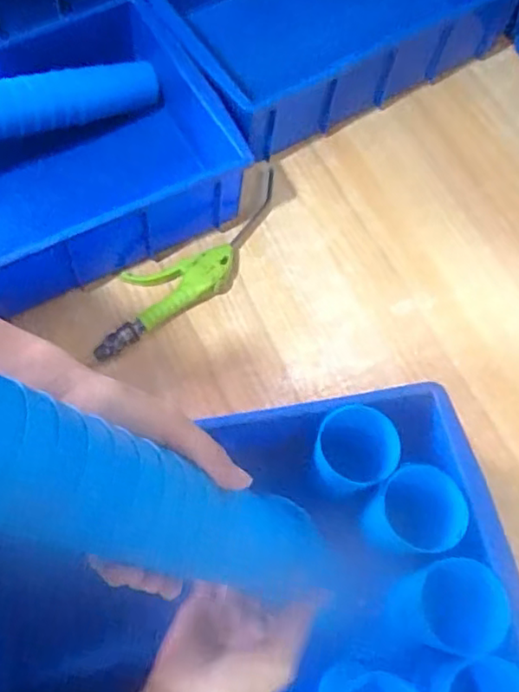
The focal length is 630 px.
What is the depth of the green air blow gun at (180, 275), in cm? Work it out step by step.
Edge pixels: (272, 166), (96, 361)
True span ≈ 28.6 cm
Span in pixels = sqrt((272 - 96)^2 + (361 - 166)^2) = 263 px
Depth = focal length * true span / span in pixels = 630 * 28.6 / 263 = 68.5 cm
